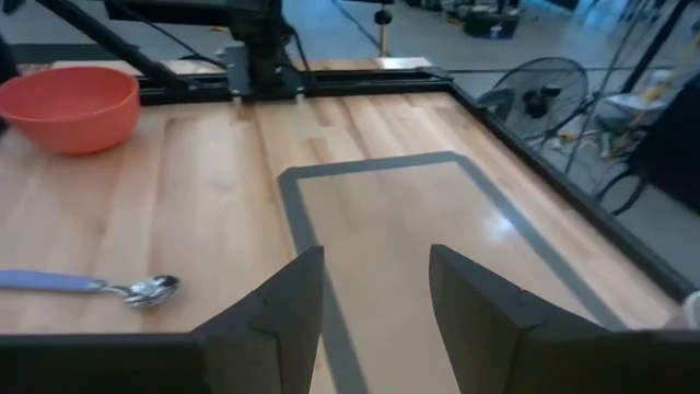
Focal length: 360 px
Horizontal alignment with the lilac handle requires moving which way, left or right? Answer: left
How far above or below the gripper's pointing line does the lilac handle sit in the in-hand camera? I need it in m. Use signs: + is down. Answer: +0.123
Along the gripper's pointing direction, would the lilac handle lie beyond a 0.4 meters advance? Answer: no
